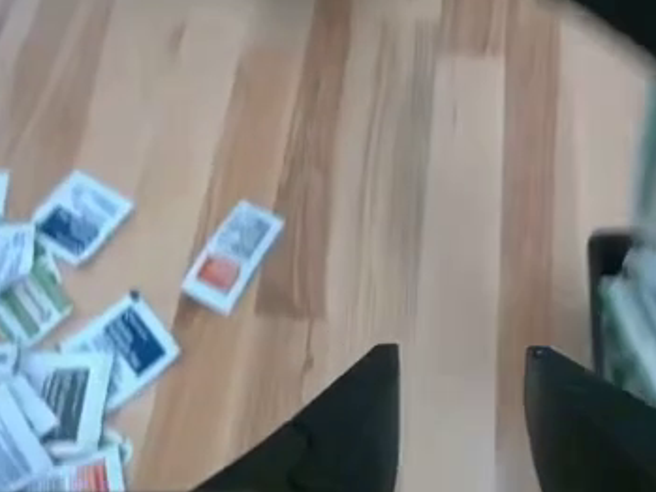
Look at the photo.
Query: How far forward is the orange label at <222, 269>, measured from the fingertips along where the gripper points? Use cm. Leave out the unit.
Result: 22.2
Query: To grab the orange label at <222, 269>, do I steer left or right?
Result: left
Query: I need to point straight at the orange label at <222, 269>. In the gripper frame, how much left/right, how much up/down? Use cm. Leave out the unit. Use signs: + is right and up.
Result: (-11.3, -6.6)
